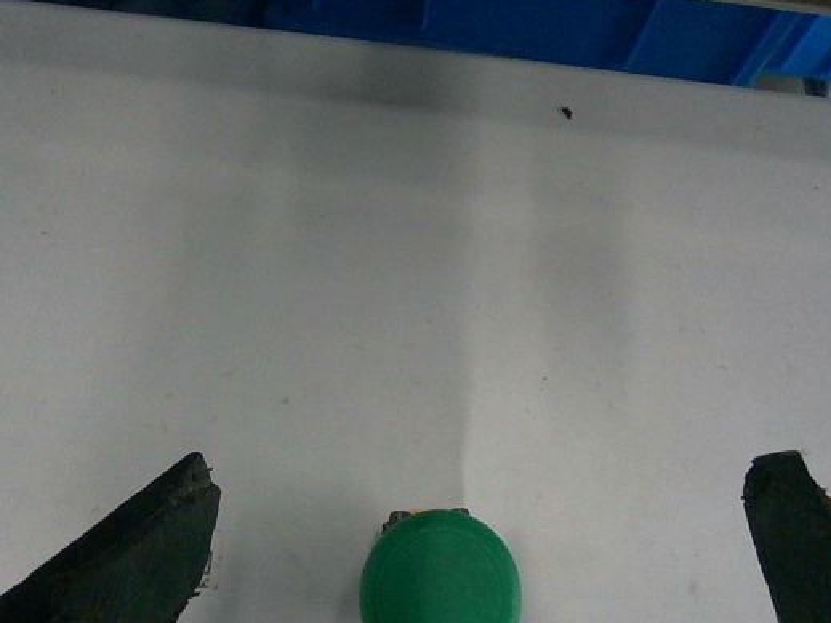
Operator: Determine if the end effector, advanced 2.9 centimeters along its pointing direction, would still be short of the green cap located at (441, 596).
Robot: no
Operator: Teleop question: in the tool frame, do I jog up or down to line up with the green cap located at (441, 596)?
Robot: down
